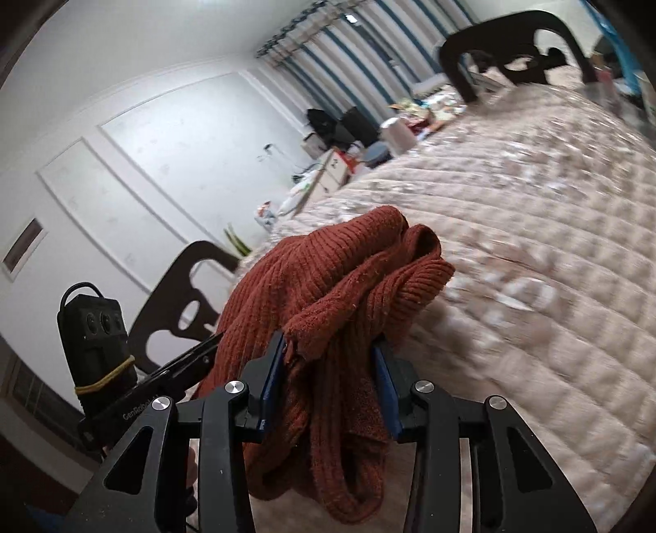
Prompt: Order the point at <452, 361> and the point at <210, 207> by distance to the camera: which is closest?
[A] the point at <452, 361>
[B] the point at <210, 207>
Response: A

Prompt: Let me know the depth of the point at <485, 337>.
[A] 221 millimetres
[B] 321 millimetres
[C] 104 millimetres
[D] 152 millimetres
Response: D

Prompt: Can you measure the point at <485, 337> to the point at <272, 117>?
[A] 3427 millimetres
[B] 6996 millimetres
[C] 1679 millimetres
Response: A

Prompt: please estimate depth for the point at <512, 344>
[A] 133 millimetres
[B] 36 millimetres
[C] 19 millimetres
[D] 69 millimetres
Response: A

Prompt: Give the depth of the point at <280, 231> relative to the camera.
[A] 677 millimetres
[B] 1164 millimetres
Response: A

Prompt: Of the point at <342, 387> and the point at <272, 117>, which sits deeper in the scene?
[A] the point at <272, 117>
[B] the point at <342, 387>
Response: A

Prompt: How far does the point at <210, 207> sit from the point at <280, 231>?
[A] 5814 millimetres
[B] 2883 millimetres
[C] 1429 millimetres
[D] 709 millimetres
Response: C

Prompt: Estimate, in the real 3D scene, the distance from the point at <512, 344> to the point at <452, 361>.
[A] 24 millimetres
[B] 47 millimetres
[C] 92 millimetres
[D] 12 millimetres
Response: B

